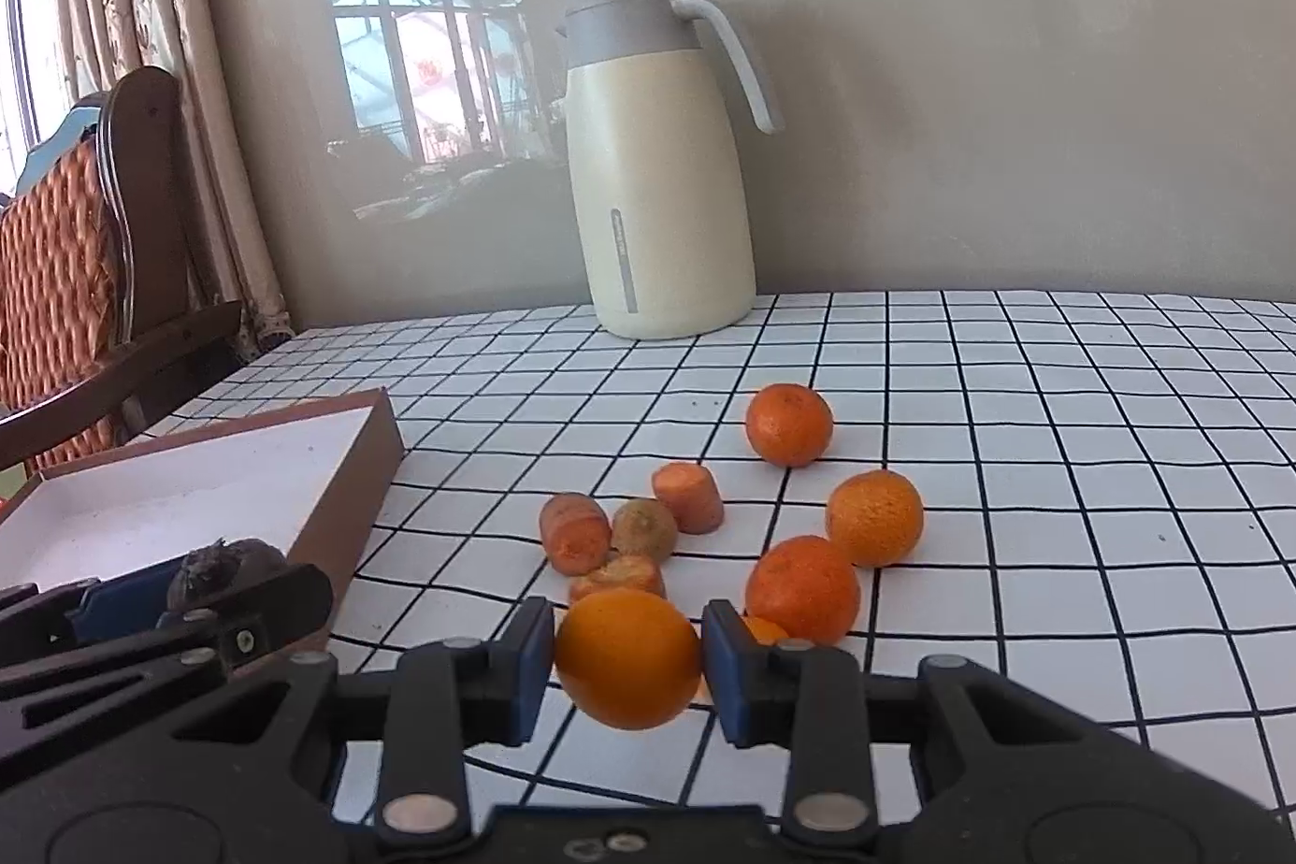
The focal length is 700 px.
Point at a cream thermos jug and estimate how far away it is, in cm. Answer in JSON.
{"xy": [657, 183], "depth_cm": 47.1}
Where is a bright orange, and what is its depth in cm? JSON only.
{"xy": [787, 420], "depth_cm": 32.1}
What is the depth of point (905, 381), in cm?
39.7
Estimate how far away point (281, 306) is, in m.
0.81
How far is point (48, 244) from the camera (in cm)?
68.9
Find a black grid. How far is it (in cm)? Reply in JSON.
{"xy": [1157, 487], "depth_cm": 25.8}
